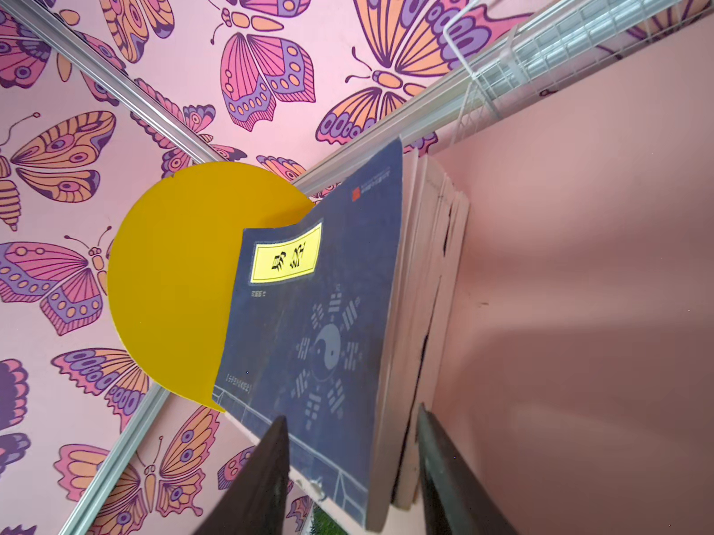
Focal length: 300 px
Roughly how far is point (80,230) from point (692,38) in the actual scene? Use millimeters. About 714 millimeters
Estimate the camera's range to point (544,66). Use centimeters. About 22.1 centimeters
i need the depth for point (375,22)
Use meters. About 0.287 meters
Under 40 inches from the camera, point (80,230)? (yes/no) Yes
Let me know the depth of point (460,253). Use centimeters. About 14.4 centimeters
